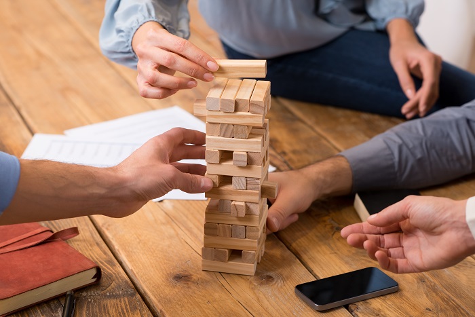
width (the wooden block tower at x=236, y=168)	7.0 centimetres
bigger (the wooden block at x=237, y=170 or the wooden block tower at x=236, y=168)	The wooden block tower
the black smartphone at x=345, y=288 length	12.3 centimetres
